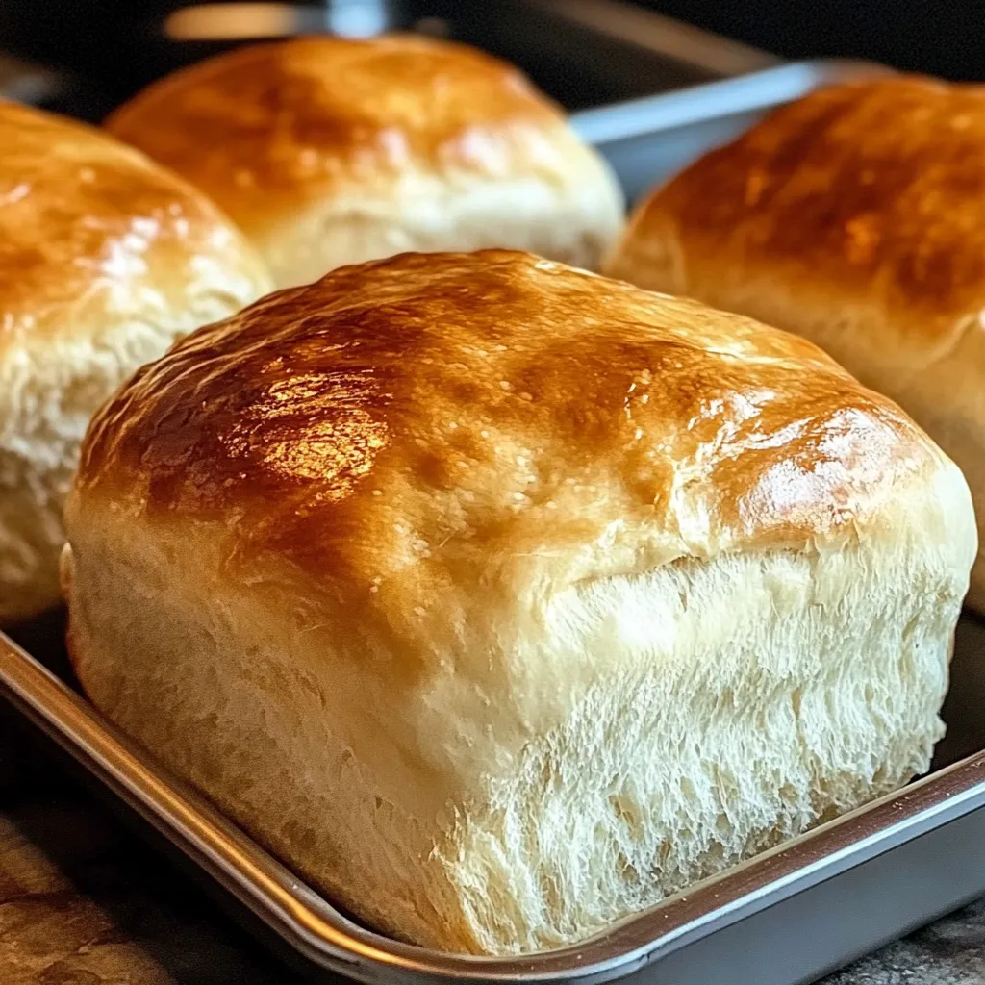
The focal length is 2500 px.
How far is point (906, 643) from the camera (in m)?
0.387
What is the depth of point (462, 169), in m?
0.558
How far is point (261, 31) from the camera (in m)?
0.761
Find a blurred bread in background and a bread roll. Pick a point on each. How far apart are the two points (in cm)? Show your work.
Blurred bread in background: pixel (378, 154), depth ≈ 54.9 cm
Bread roll: pixel (511, 589), depth ≈ 34.9 cm
Gap across the image ≈ 9.2 cm
Depth gap = 54.9 − 34.9 = 20.0 cm
Straight-line distance = √(gap across the image² + depth gap²) = √(9.2² + 20.0²) = 22.0 cm
